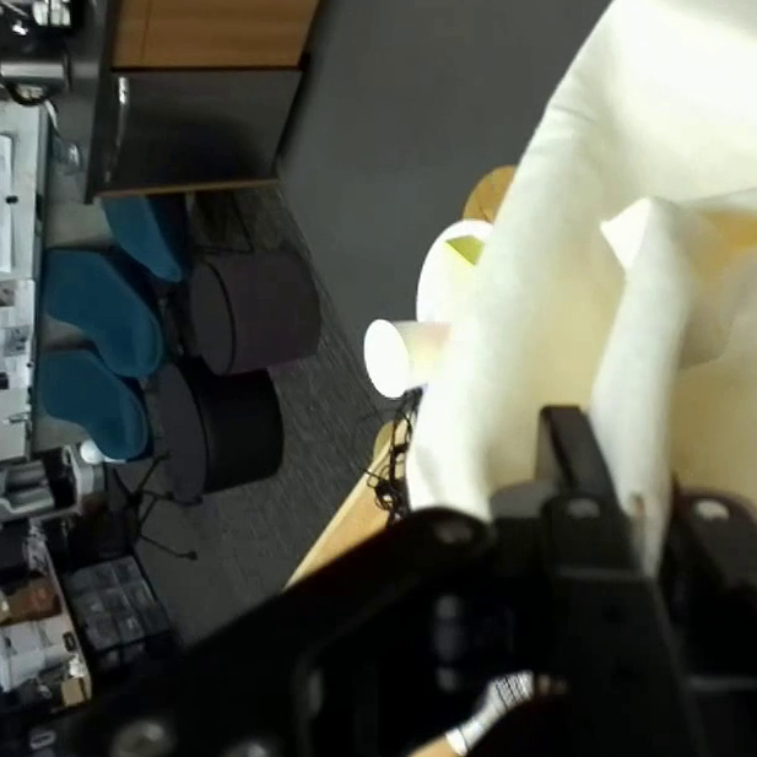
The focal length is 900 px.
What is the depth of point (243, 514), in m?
6.11
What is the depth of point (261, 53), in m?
3.80
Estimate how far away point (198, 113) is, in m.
3.94
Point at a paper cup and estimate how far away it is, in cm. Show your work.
Position in the image: (404, 344)
Endpoints: (401, 395), (406, 321)
Size in the image = sqrt((406 - 401)^2 + (395 - 321)^2) = 74 px
True size: about 7.5 cm
Depth = focal length * true size / size in the image = 900 * 7.5 / 74 = 91.2 cm
